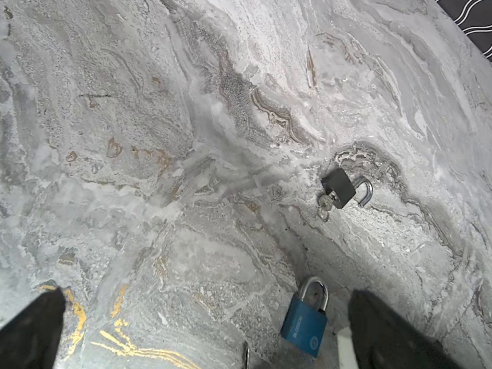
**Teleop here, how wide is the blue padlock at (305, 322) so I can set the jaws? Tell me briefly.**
Looks like 1.5 in.

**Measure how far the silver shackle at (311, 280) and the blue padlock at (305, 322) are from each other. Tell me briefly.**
approx 1.4 in

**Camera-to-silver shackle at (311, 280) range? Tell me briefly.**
Somewhere near 11.4 in.

